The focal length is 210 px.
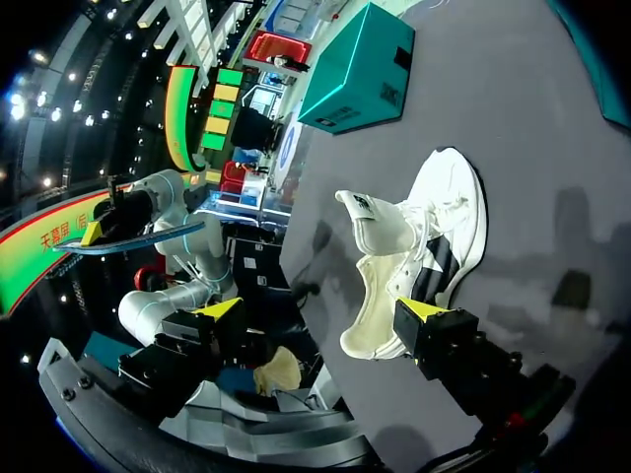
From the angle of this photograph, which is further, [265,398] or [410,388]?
[265,398]

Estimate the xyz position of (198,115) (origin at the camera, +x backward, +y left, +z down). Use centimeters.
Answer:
(-560.3, 418.8, -383.6)

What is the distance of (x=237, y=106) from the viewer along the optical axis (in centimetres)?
599.8

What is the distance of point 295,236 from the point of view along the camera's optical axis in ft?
2.88

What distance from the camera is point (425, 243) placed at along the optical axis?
0.19 meters

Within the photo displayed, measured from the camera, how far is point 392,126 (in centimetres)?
39.2

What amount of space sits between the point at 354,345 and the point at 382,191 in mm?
294

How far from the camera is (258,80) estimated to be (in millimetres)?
5826

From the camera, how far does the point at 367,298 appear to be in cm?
25.3

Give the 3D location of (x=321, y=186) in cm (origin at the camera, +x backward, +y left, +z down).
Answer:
(-70.3, -0.7, -13.6)

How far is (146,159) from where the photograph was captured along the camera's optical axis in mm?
5056

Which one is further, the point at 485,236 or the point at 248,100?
the point at 248,100

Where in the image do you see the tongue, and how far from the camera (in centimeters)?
(360,209), 17.0 centimeters

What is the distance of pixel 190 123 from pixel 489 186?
311.76 inches

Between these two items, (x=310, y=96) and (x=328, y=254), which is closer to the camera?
(x=328, y=254)

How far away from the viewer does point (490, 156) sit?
0.19 metres

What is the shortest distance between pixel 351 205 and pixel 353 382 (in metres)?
0.39

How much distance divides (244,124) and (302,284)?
6.32 m
